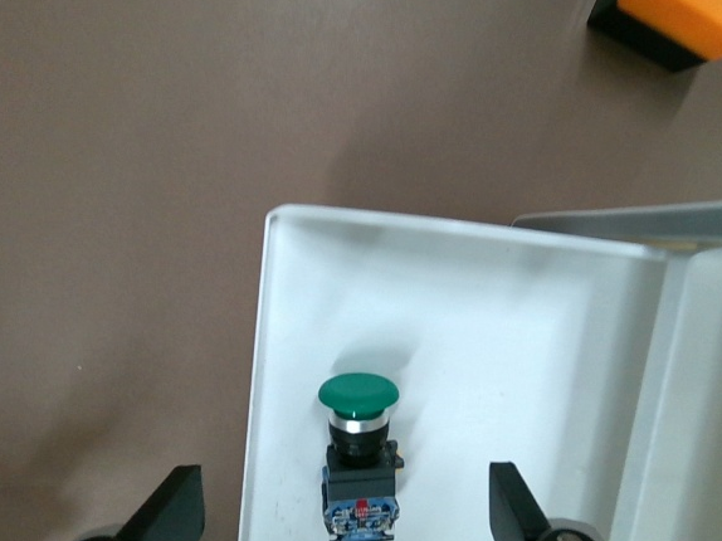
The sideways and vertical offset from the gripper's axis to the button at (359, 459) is 0.3 centimetres right and 2.7 centimetres down.
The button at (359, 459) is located 7.1 centimetres from the end effector's fingertips.
